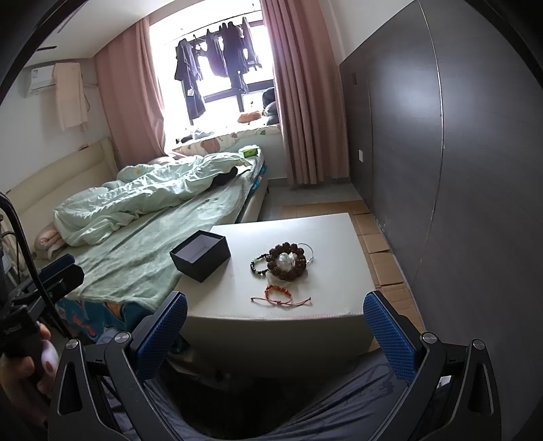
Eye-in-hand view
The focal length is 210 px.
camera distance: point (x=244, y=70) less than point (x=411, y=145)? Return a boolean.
False
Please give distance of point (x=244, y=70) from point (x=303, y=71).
92.8cm
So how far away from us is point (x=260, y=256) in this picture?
50.7cm
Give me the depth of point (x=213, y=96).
240.0cm
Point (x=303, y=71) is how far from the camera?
136.3cm
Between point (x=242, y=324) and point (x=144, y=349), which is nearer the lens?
Point (x=144, y=349)
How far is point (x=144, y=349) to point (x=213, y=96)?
316.1cm
